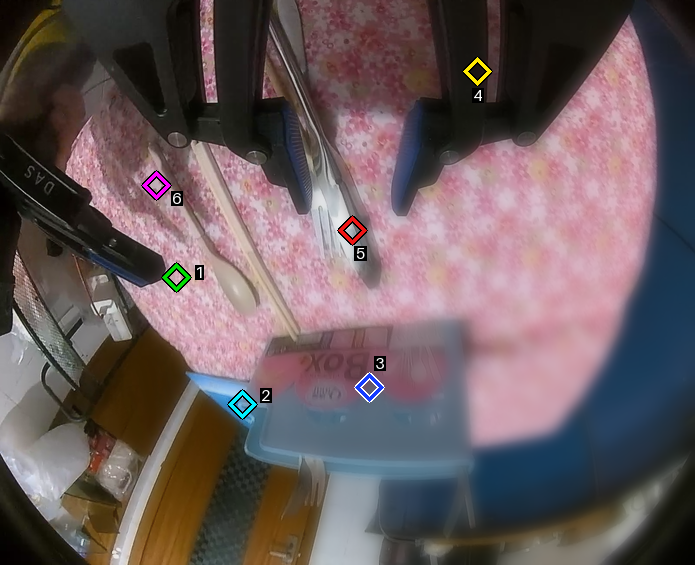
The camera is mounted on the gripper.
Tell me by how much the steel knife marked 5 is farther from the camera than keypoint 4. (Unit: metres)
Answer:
approximately 0.118 m
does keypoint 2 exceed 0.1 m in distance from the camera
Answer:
yes
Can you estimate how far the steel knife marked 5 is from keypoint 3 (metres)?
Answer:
approximately 0.106 m
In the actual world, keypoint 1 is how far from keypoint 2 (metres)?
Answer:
approximately 0.137 m
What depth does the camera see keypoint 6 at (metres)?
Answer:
approximately 0.169 m
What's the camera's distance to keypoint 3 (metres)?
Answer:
approximately 0.174 m
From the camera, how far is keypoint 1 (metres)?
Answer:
approximately 0.225 m
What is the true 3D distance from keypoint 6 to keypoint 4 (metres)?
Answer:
approximately 0.228 m
